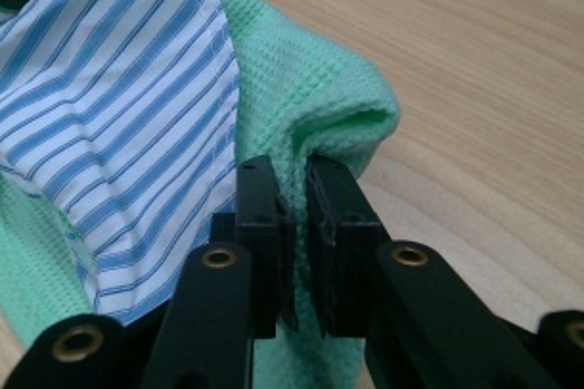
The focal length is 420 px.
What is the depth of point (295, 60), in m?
0.104
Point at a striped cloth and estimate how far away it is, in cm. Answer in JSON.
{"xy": [87, 92], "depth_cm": 13.0}
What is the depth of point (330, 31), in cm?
19.8
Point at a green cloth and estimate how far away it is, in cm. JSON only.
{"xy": [318, 100], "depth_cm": 9.4}
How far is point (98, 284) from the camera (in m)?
0.106
